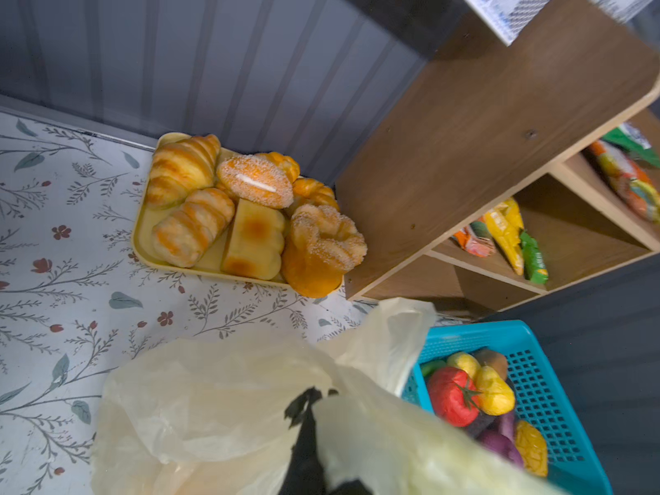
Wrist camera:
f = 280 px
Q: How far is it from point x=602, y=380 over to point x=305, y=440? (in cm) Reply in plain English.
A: Between point x=602, y=380 and point x=305, y=440, the distance is 66.4 centimetres.
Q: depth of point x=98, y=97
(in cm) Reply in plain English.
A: Point x=98, y=97 sits 37.6 centimetres from the camera.
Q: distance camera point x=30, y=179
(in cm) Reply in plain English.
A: Point x=30, y=179 sits 30.5 centimetres from the camera.
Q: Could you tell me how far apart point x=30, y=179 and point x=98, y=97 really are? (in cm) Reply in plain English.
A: Measured in 3D, the distance from point x=30, y=179 to point x=98, y=97 is 14.3 centimetres.
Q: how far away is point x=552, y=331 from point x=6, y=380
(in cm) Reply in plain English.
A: Point x=552, y=331 lies at a distance from point x=6, y=380 of about 79.3 centimetres.
